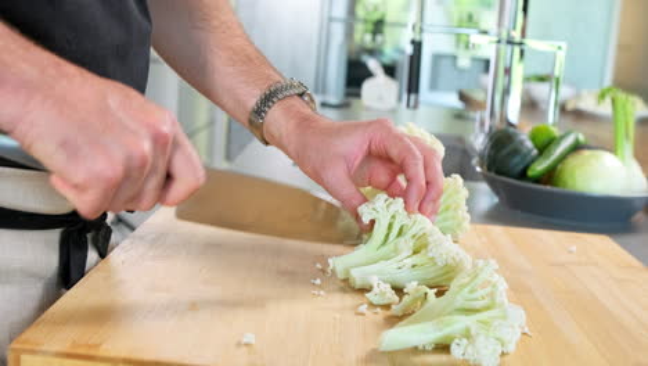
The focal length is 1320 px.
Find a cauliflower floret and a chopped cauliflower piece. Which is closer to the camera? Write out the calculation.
Cauliflower floret: at (413, 298), depth ≈ 118.9 cm
Chopped cauliflower piece: at (453, 208), depth ≈ 140.8 cm
Comparison: 118.9 < 140.8
Closer to the camera: cauliflower floret
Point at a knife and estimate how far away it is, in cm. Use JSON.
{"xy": [267, 210], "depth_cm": 149.4}
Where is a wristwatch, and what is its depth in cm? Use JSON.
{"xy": [274, 99], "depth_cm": 137.4}
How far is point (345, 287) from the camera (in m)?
1.25
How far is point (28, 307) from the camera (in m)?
1.18
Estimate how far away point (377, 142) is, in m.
1.32
